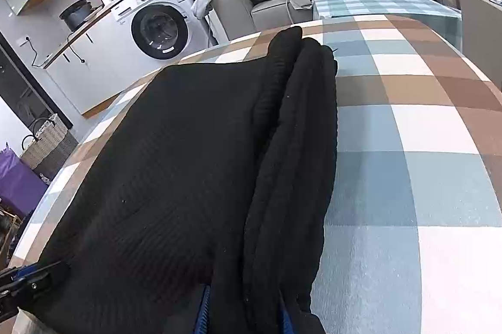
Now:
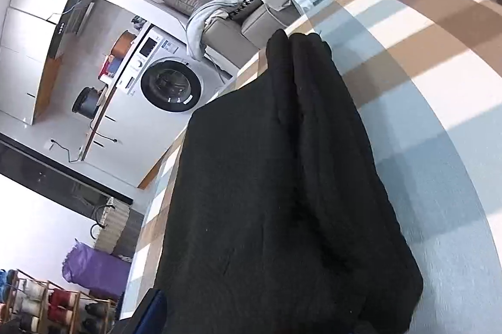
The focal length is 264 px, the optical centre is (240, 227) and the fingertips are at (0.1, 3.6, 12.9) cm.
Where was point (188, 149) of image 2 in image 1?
[143, 101]
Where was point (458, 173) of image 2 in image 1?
[403, 185]
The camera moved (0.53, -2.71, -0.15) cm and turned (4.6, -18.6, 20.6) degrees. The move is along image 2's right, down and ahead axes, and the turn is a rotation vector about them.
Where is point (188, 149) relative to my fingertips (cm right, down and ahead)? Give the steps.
Same point in image 1: (143, 101)
Lens distortion: too large to triangulate
Depth by eye ≈ 32.1 cm
Right of the camera ≈ -6.6 cm
Down from the camera ≈ -10.0 cm
Offset = (right, down, depth) - fingertips = (-6.6, -10.0, 32.1) - (0.1, 3.6, 12.9) = (-6.7, -13.6, 19.2) cm
Is that point where the fingertips would close? no
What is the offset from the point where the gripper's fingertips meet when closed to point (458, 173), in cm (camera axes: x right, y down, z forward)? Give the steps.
Same point in image 1: (403, 185)
Lens distortion: large, but it has little effect on this depth
Corrected for the turn = (403, 185) rotated by (-4.6, 18.6, -20.6) degrees = (516, 109)
Shift in y = 109 - 173 = -64 px
Pixels from centre = 109 - 227 = -118 px
Depth = (focal length · move down - pixels from centre · move ahead) / shift = (264 · (-2.71) - (-118) · (-0.15)) / (-64) = (-715.44 - 17.7) / (-64) = -733.14 / (-64) = 11.5 cm
Right of the camera ≈ 13.0 cm
Down from the camera ≈ -3.3 cm
Offset = (right, down, depth) - fingertips = (13.0, -3.3, 11.5) - (0.1, 3.6, 12.9) = (12.9, -6.9, -1.4) cm
Is that point where the fingertips would close? no
